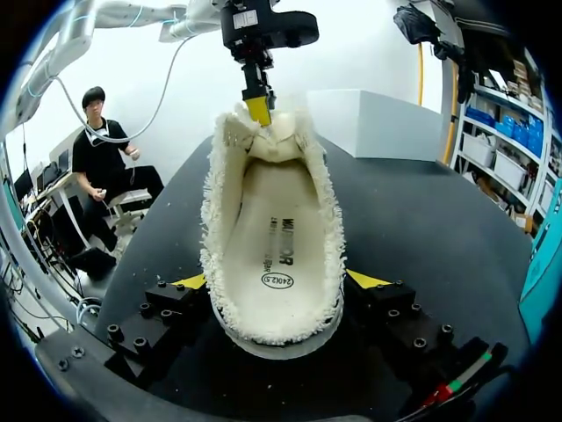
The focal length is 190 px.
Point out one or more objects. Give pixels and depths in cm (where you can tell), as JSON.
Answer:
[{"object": "insole", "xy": [277, 245], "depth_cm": 11.5}, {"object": "tongue", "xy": [271, 140]}]

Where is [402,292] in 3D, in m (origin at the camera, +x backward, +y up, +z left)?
(-0.065, -0.038, -0.055)

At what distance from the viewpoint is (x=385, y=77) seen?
115.7 cm

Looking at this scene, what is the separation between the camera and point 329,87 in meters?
1.244

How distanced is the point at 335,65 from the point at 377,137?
4.286 ft

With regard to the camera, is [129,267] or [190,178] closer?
[129,267]

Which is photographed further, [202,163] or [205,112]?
[205,112]

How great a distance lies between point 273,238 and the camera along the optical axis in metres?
0.119

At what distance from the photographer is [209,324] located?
0.311 ft

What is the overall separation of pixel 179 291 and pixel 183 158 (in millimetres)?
1713

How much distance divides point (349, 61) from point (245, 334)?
5.660 ft

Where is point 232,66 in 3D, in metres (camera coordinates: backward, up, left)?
(-1.084, 1.096, 0.389)

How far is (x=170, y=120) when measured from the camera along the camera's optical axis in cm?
125.6

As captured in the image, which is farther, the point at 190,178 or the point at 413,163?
the point at 413,163

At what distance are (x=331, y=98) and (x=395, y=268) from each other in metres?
0.419

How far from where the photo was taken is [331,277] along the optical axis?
0.079 meters

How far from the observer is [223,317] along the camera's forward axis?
0.066m

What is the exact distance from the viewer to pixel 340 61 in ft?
3.631
